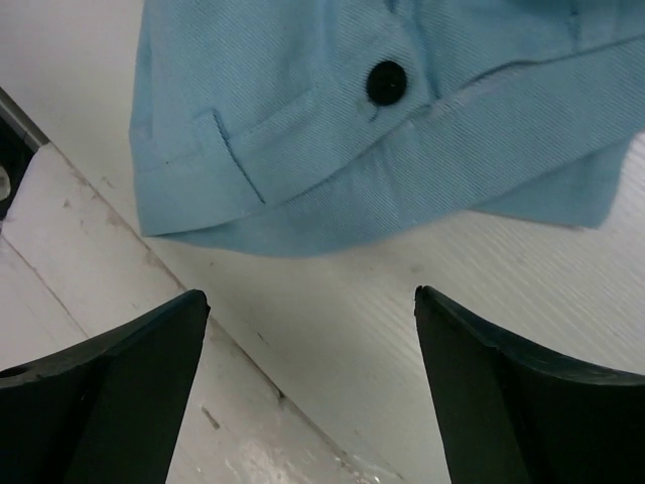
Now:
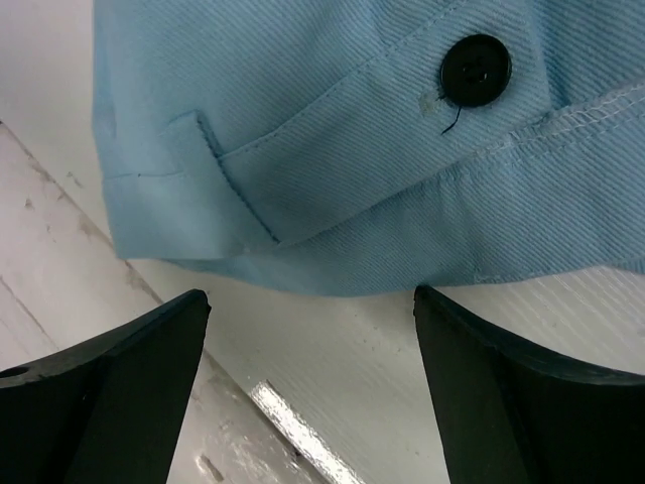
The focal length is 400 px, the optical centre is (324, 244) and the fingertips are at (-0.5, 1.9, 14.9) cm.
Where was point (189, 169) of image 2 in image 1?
[206, 150]
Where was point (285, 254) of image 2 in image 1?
[270, 216]
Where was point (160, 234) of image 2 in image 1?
[181, 209]
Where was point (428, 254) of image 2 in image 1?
[371, 208]
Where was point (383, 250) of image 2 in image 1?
[338, 211]
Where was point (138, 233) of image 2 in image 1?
[163, 212]
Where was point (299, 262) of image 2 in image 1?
[280, 225]
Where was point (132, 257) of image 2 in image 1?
[154, 235]
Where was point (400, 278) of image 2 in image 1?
[352, 232]
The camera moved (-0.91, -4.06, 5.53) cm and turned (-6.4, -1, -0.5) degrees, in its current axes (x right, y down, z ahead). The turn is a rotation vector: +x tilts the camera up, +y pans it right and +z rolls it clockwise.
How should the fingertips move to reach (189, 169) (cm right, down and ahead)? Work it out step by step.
Same point in image 1: (206, 150)
Lens distortion: small
With the camera's turn undone = (206, 150) rotated by (6.4, 1, 0.5) degrees = (211, 101)
Shift in y = 101 - 169 = -68 px
Pixels from centre = 101 - 244 = -143 px
Depth = (focal length * move down - pixels from centre * move ahead) / shift = (400 * (-4.06) - (-143) * 5.53) / (-68) = (-1624 - (-790.79)) / (-68) = -833.21 / (-68) = 12.3 cm
Right of the camera = (x - centre x) * depth / focal length = (189 - 324) * 12.3 / 400 = -4.2 cm
Down from the camera = (y - centre y) * depth / focal length = (169 - 244) * 12.3 / 400 = -2.3 cm
From the fingertips = (right, down, depth) - fingertips = (-4.2, -2.3, 12.3) - (-0.5, 1.9, 14.9) = (-3.7, -4.2, -2.6) cm
Between the fingers? no
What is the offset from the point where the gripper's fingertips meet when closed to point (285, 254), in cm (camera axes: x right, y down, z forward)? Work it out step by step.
Same point in image 1: (270, 216)
Lens distortion: small
With the camera's turn undone = (270, 216) rotated by (6.4, 1, 0.5) degrees = (277, 170)
Shift in y = 170 - 254 = -84 px
Pixels from centre = 170 - 244 = -74 px
Depth = (focal length * move down - pixels from centre * move ahead) / shift = (400 * (-4.06) - (-74) * 5.53) / (-84) = (-1624 - (-409.22)) / (-84) = -1214.78 / (-84) = 14.5 cm
Right of the camera = (x - centre x) * depth / focal length = (285 - 324) * 14.5 / 400 = -1.4 cm
Down from the camera = (y - centre y) * depth / focal length = (254 - 244) * 14.5 / 400 = 0.4 cm
From the fingertips = (right, down, depth) - fingertips = (-1.4, 0.4, 14.5) - (-0.5, 1.9, 14.9) = (-0.9, -1.5, -0.4) cm
Between the fingers? maybe
